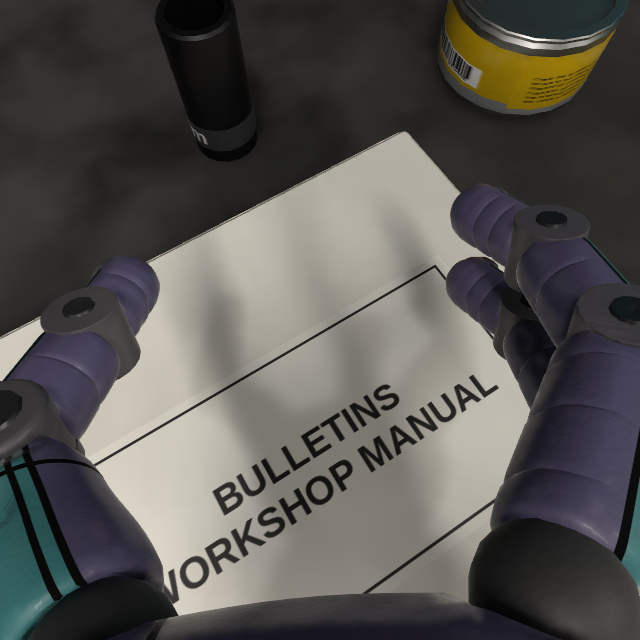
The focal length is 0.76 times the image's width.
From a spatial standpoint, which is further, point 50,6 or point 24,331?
point 50,6

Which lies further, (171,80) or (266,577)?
(171,80)

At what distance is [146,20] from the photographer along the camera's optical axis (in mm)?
256

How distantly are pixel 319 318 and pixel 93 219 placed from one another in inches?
4.45

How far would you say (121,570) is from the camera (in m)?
0.05

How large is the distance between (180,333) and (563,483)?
0.15 metres

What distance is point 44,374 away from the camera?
68mm

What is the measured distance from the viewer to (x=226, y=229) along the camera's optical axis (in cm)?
18.5

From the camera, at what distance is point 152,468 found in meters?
0.15

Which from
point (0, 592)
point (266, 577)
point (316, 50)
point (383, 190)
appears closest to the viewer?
point (0, 592)

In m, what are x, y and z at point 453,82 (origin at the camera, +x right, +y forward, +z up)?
(0.062, 0.227, 0.110)

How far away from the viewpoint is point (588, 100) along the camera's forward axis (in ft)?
0.76

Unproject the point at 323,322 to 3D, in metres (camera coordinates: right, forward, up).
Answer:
(0.001, 0.170, -0.001)

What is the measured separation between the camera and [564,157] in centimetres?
22.0

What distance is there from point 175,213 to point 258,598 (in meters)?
0.15

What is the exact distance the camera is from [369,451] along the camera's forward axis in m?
0.15

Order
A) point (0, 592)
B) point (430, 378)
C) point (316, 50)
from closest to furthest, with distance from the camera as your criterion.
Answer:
point (0, 592) → point (430, 378) → point (316, 50)

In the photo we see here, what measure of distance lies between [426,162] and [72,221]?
150 millimetres

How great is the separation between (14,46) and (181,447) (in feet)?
0.76

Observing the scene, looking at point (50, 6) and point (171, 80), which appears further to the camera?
point (50, 6)

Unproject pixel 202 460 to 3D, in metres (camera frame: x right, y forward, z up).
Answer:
(-0.037, 0.153, -0.044)

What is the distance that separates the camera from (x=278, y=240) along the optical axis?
0.599 ft

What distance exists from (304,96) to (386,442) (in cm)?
16.9
